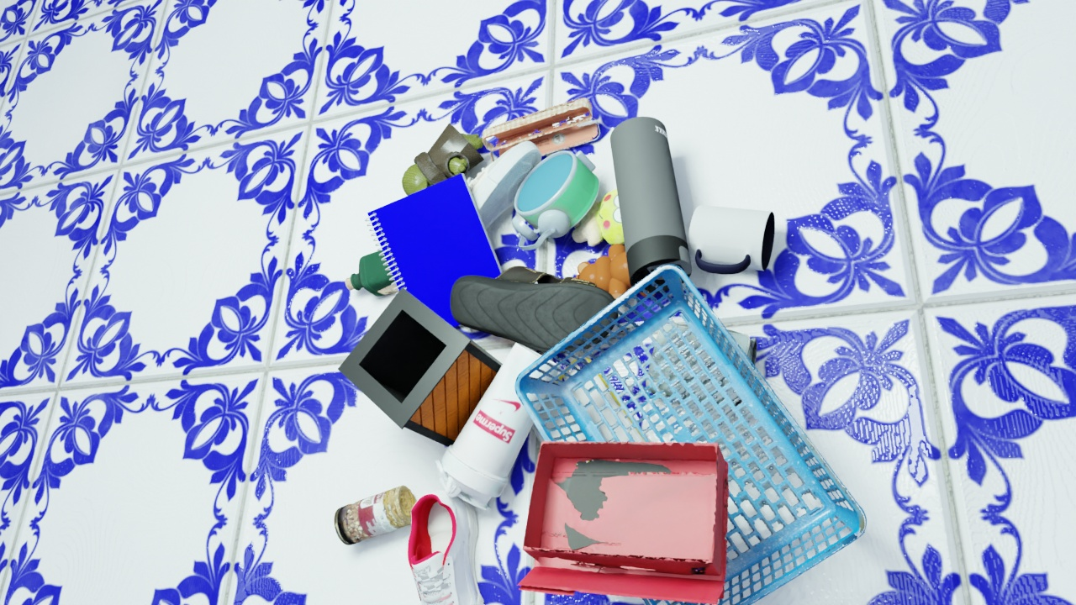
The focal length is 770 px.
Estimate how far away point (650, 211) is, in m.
1.018
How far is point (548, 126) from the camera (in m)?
1.208
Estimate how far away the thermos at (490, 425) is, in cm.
104.1
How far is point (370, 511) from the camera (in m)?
1.065
